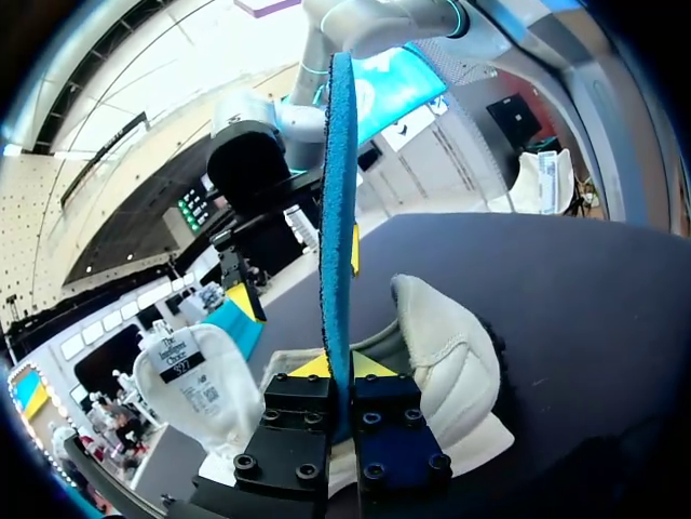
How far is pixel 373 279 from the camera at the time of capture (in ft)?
1.605

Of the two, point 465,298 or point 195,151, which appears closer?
point 465,298

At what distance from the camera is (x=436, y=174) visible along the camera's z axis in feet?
12.306

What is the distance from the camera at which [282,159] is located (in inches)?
7.30

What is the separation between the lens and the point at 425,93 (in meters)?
0.994

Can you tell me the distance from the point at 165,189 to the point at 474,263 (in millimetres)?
7312

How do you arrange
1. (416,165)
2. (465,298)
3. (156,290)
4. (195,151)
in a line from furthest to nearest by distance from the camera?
(156,290) → (195,151) → (416,165) → (465,298)

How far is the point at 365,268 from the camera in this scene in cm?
59.2

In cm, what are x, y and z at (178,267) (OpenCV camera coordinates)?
(-543.8, 9.1, 612.7)

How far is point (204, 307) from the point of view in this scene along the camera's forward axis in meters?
6.132

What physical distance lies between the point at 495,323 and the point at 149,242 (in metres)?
8.468

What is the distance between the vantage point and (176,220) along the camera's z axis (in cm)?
575.2

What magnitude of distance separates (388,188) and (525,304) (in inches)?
209.61

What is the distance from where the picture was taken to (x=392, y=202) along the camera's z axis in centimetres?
521.5

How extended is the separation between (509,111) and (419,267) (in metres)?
1.709

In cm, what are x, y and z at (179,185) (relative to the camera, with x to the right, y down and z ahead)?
(-481.3, -233.3, 516.0)

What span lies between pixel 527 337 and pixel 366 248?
655 mm

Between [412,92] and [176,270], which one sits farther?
[176,270]

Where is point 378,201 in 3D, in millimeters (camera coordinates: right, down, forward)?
(857, -1547, 5416)

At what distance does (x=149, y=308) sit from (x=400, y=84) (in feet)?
24.382

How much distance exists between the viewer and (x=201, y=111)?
3.749m

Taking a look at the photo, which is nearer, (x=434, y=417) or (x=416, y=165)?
(x=434, y=417)

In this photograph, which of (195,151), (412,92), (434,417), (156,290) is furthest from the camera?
(156,290)
